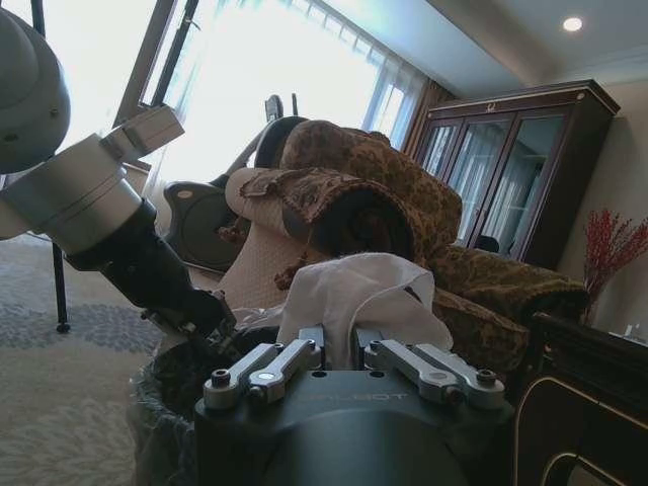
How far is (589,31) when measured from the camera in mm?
2795

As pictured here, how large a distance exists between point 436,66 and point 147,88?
2497mm

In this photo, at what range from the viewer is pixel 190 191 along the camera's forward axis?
239.7cm

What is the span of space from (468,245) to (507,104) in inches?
45.34

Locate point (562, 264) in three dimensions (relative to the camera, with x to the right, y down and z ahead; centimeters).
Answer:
(172.8, 13.7, 280.8)

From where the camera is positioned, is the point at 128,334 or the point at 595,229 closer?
the point at 128,334

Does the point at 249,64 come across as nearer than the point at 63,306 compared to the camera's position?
No

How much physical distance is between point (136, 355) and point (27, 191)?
1.004 m

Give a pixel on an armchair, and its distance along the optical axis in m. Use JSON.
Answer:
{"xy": [354, 208], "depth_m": 0.957}

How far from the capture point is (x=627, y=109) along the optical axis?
2759 millimetres

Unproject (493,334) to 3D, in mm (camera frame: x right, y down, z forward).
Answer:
(525, 270, 1194)

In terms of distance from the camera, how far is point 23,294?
1.241 m

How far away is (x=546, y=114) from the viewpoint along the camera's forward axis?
2796 mm

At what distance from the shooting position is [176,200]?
2.394 metres

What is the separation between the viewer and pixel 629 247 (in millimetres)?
2421

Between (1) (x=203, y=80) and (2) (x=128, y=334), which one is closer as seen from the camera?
(2) (x=128, y=334)

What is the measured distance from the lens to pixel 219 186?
8.320ft

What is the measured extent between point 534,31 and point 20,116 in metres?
3.644
